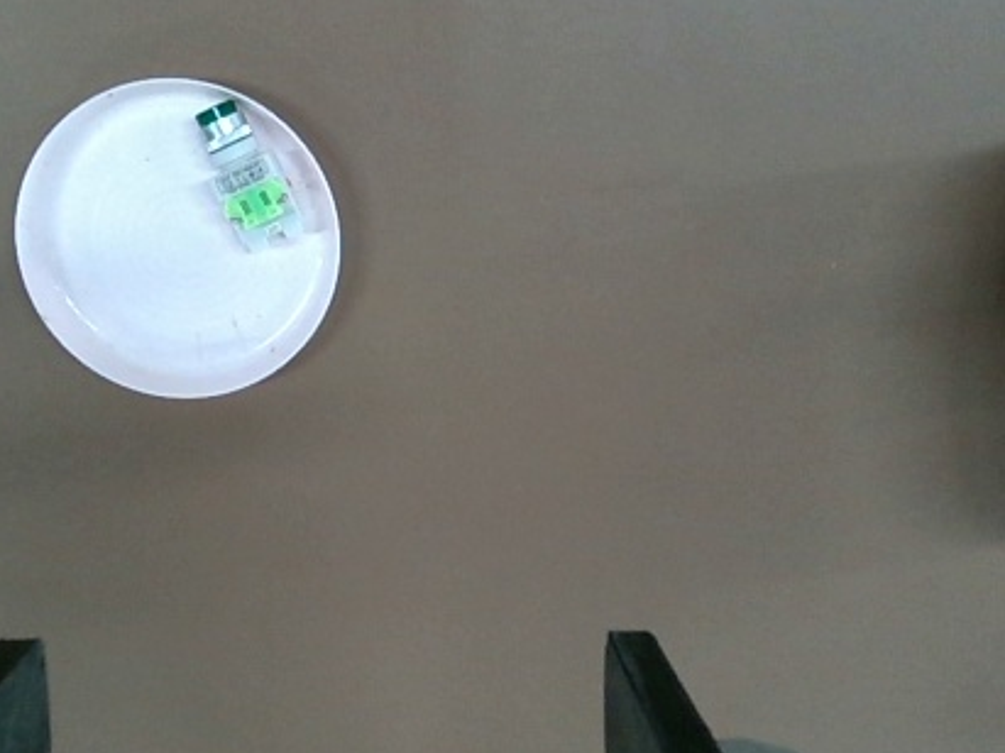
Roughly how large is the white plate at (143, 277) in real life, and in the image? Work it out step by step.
Real span ≈ 18.5 cm
Edges: (15, 238), (338, 238)
Span in the image = 338 - 15 = 323 px
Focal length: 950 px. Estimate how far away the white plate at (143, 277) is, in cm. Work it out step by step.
Depth = focal length × real span / span in the image = 950 × 18.5 / 323 = 54.4 cm
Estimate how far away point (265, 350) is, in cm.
56.6
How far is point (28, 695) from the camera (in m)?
0.14
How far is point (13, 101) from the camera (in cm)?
53.8
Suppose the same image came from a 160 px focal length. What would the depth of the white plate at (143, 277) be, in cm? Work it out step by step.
Depth = focal length × real span / span in the image = 160 × 18.5 / 323 = 9.2 cm
